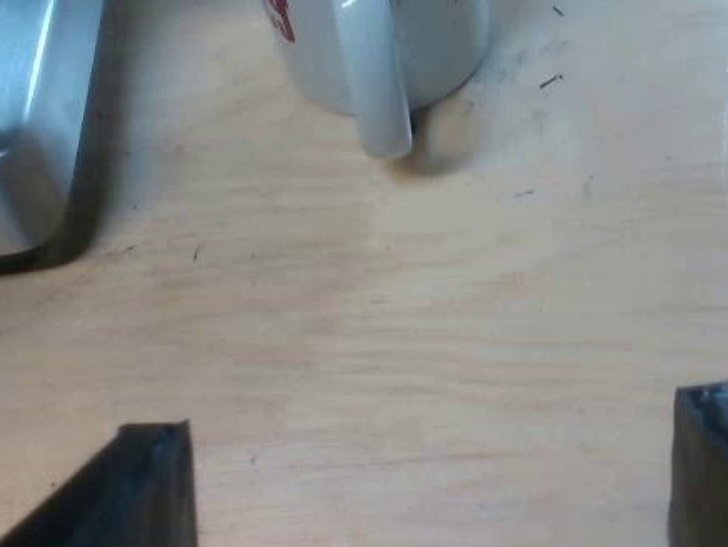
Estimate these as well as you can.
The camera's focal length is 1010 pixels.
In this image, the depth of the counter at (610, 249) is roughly 0.32 meters.
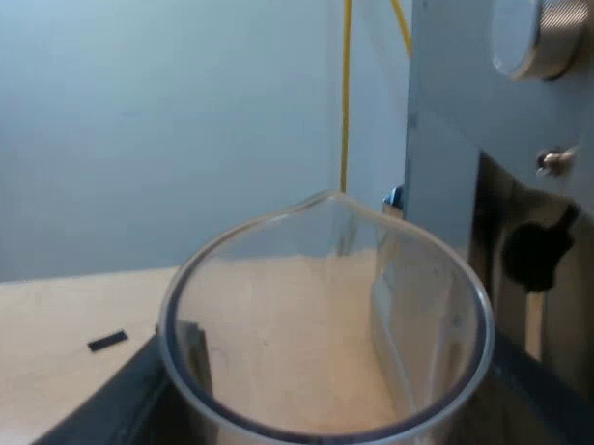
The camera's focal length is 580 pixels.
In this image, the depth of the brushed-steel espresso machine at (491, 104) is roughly 0.24 meters.
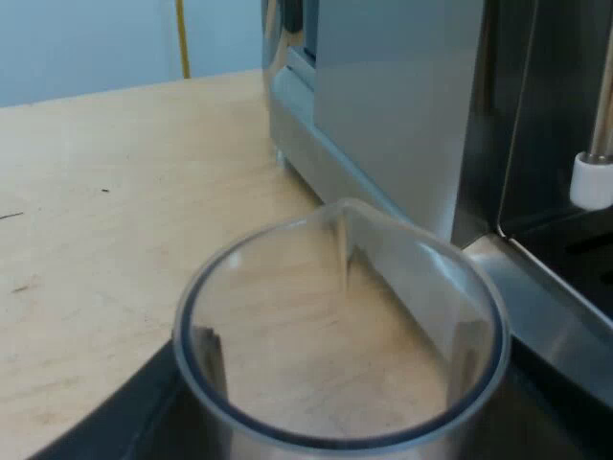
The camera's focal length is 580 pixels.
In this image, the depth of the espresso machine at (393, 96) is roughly 0.21 meters.
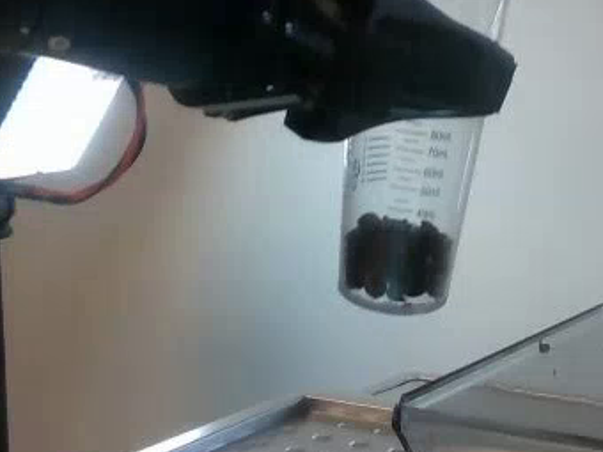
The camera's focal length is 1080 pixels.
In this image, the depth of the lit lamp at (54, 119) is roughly 1.02 meters.
